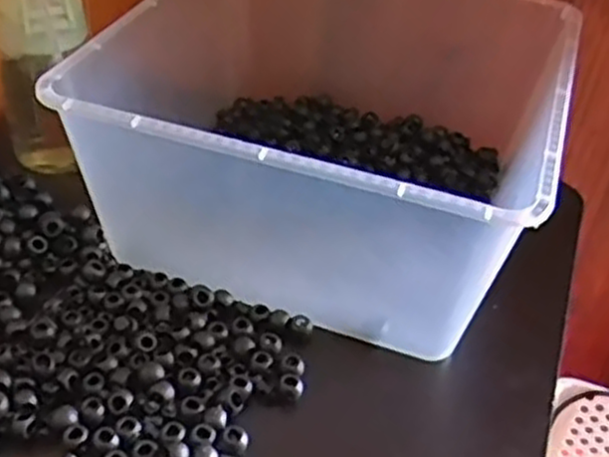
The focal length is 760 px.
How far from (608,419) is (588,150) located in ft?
0.835

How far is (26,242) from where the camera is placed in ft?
1.651

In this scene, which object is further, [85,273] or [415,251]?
[85,273]

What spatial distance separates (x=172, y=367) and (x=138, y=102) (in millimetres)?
201

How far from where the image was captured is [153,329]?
47.8 centimetres

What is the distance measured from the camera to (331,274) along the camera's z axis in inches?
18.17

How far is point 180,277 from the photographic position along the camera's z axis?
1.695 feet

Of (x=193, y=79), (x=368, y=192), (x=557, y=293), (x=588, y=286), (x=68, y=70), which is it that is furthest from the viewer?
(x=588, y=286)

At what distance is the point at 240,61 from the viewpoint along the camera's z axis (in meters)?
0.724

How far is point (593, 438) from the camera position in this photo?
719 millimetres

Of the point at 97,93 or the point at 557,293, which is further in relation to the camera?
the point at 557,293

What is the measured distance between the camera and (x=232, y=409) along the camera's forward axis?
1.429ft

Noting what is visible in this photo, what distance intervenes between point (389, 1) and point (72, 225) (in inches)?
13.07

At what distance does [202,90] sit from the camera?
27.75 inches

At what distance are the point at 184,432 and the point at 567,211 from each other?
0.362 metres

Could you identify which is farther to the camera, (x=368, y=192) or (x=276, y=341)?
(x=276, y=341)

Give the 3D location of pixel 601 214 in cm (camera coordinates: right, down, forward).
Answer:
(30.5, -1.5, 79.6)

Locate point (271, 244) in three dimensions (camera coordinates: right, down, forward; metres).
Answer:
(-0.020, 0.010, 0.460)

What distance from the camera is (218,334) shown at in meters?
0.483

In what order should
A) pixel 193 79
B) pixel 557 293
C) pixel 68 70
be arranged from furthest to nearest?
1. pixel 193 79
2. pixel 557 293
3. pixel 68 70

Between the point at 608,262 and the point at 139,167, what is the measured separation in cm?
57.0

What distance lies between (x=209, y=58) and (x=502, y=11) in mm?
258

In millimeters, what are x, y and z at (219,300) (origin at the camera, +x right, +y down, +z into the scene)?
(-57, 47, 503)
